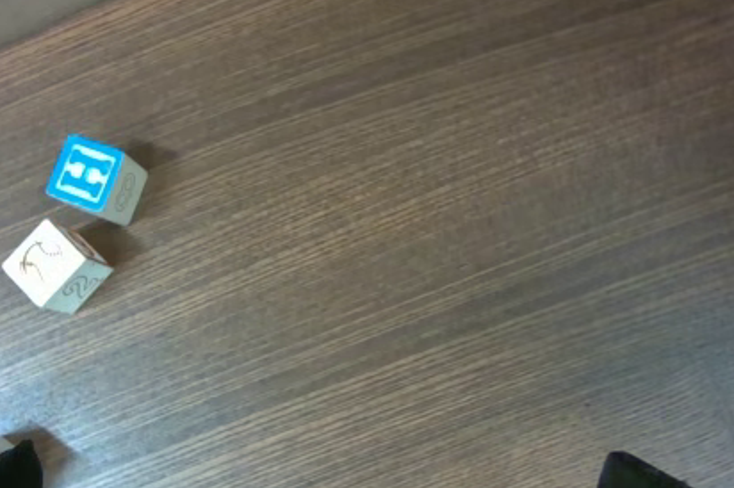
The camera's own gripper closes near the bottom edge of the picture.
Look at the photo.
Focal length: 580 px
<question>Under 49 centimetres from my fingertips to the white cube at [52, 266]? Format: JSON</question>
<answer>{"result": true}</answer>
